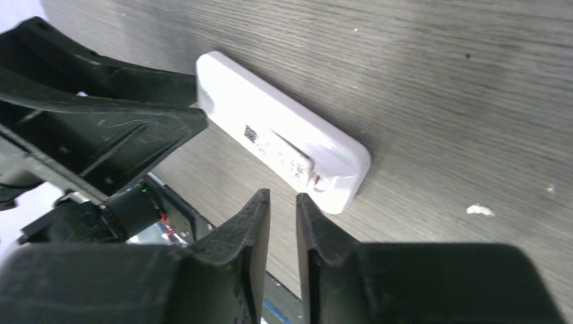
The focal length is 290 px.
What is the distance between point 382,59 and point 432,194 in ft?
0.225

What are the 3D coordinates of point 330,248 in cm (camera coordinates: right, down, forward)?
(1.1, 2.2, 7.5)

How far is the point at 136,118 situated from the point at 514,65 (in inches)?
7.09

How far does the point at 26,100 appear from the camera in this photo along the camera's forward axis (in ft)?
0.472

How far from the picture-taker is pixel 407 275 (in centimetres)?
3.2

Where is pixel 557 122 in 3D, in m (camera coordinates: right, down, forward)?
(0.091, -0.014, 0.098)

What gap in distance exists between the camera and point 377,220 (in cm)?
17.3

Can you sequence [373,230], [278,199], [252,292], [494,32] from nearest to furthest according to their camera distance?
1. [252,292]
2. [494,32]
3. [373,230]
4. [278,199]

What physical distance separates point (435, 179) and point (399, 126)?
3.0 cm

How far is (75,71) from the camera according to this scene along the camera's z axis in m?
0.198

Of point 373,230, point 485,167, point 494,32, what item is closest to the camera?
point 494,32

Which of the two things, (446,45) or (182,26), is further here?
(182,26)

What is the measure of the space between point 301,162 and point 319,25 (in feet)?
0.229

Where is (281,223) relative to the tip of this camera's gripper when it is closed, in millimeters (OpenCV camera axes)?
(-3, 35, 98)

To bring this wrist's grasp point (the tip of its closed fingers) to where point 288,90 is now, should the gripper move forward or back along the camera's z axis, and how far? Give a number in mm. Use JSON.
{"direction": "forward", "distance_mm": 24}

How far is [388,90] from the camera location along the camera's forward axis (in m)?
0.133

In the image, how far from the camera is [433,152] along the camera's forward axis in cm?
13.2

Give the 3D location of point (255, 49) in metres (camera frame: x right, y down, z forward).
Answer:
(-0.020, -0.069, 0.176)

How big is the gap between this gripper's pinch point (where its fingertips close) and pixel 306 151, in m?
0.029

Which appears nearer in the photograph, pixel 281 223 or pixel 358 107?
pixel 358 107

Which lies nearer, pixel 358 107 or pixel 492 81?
pixel 492 81

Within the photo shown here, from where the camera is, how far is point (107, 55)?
334 millimetres

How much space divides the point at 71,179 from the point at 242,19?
0.138 meters

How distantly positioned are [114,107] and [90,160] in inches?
1.50

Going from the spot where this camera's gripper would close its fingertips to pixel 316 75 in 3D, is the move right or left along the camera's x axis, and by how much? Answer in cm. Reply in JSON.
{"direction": "right", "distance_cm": 1.8}

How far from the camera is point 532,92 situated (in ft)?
0.325

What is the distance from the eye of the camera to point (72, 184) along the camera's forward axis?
17.4 cm
